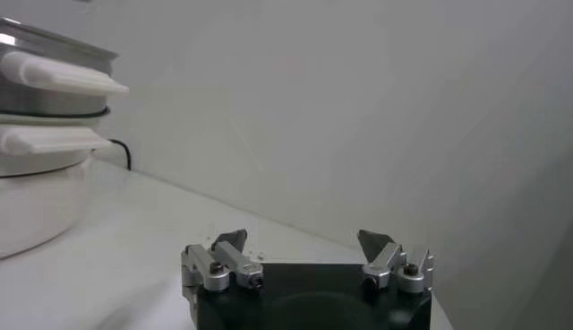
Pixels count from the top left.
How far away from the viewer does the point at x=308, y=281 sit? 154 millimetres
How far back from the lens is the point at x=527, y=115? 478 millimetres
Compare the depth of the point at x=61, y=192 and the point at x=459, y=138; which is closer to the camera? the point at x=61, y=192
